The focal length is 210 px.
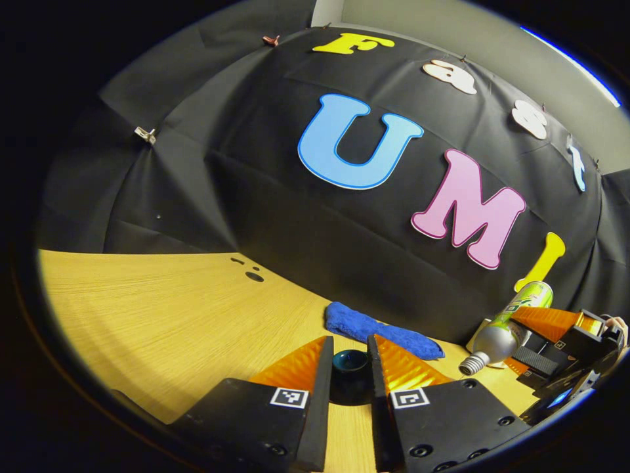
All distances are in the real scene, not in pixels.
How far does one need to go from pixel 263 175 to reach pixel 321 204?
0.226 metres

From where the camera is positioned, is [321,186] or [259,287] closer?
[259,287]

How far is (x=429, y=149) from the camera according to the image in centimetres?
57.2

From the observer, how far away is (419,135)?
0.570 m

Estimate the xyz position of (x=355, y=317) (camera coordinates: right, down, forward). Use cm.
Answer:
(10.1, 24.9, 52.8)

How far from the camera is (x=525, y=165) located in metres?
0.484

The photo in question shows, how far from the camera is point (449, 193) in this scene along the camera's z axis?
21.97 inches

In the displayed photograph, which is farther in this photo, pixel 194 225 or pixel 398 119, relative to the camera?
pixel 194 225

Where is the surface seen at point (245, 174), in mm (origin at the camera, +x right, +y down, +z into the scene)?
(-243, -233, 662)

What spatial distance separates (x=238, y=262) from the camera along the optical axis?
0.684 metres

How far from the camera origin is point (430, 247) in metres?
0.581

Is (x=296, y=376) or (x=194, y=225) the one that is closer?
(x=296, y=376)

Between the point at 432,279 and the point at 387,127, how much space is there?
1.938ft

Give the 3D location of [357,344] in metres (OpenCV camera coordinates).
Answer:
(0.085, 0.274, 0.411)

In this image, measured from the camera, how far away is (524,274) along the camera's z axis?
1.591 ft

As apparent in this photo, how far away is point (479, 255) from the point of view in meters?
0.538

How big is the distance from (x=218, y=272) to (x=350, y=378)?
48.5 centimetres

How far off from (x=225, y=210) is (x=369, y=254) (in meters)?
0.523

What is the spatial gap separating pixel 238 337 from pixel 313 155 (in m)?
0.582

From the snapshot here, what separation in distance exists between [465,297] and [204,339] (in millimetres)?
752

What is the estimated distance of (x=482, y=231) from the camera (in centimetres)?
53.5
